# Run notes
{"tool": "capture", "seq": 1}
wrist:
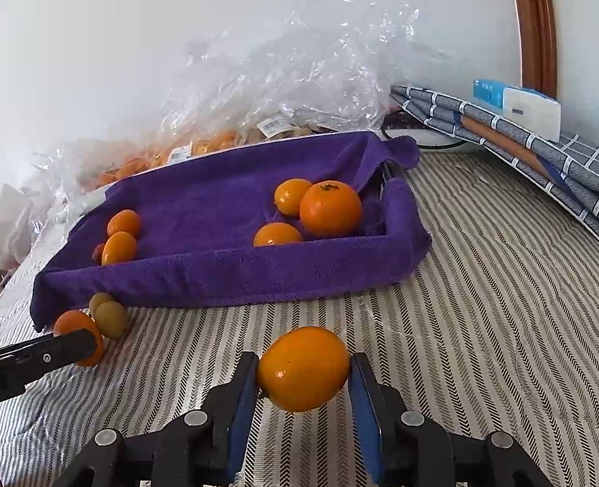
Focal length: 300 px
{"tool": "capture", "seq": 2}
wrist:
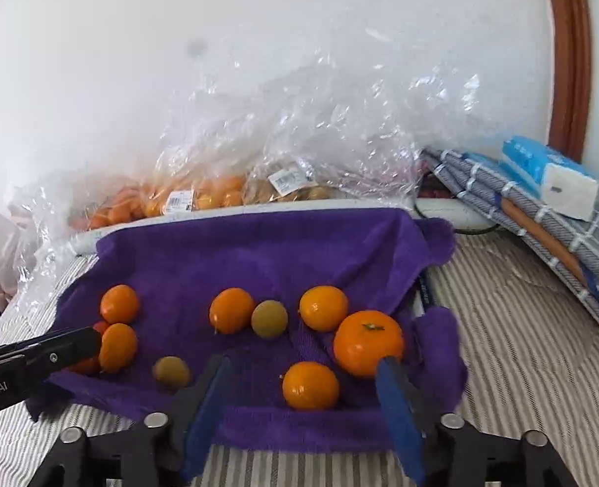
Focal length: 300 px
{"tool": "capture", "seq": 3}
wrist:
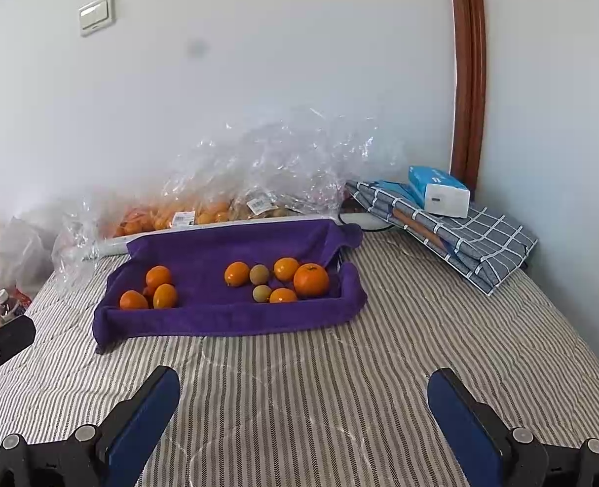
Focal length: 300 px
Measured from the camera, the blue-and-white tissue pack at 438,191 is 49cm away.
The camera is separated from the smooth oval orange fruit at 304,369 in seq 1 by 10cm.
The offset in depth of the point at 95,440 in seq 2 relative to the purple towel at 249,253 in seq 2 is -24cm.
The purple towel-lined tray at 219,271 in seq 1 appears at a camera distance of 18cm.
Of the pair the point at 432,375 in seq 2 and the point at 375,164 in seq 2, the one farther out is the point at 375,164 in seq 2.
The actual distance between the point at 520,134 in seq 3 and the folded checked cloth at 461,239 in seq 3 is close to 32cm.
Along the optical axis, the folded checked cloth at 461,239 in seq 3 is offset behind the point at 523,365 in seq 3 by 13cm.
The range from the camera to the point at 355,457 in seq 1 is 10cm.
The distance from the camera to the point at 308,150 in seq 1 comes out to 33cm.
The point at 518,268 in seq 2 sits 25cm from the camera.
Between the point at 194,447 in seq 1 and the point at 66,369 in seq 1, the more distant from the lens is the point at 66,369 in seq 1.
